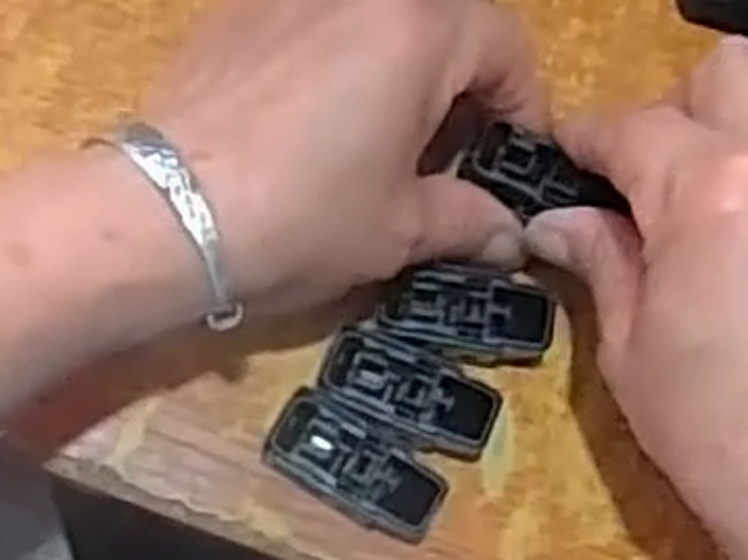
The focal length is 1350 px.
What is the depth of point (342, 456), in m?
0.361
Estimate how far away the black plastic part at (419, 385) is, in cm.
37.7
